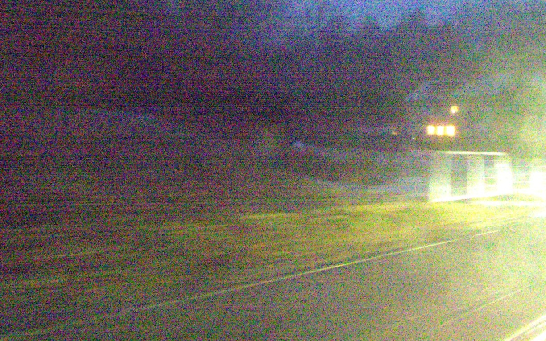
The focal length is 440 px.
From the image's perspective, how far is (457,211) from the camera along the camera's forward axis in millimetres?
8053

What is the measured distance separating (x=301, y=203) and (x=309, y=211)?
3.25 feet

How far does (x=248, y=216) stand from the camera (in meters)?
6.29

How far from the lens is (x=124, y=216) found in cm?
563

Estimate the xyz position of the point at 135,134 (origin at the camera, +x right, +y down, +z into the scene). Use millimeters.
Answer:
(-3639, -938, 12005)

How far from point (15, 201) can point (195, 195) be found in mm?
2534

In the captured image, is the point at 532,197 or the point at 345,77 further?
the point at 345,77

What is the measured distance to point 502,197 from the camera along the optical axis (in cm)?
1039

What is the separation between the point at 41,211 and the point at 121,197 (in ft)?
4.08

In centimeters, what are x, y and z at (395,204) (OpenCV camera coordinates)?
(217, 58, 778)

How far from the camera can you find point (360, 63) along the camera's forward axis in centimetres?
3553

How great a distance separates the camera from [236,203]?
7295 millimetres

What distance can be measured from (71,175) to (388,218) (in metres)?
5.15

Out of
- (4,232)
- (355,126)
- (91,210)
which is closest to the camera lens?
(4,232)

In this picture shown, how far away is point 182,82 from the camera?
17909 mm

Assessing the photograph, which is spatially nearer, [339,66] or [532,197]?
[532,197]

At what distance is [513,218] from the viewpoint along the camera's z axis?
8631mm

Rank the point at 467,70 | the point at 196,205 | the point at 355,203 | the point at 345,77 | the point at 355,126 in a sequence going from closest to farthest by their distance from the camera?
the point at 196,205 < the point at 355,203 < the point at 467,70 < the point at 355,126 < the point at 345,77

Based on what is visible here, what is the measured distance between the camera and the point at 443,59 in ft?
97.2

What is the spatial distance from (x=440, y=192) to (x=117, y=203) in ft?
24.3

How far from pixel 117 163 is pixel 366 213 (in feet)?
15.3

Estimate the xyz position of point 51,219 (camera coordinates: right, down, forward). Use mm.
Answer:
(-2538, 531, 5260)

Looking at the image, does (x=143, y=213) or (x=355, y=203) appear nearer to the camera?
(x=143, y=213)
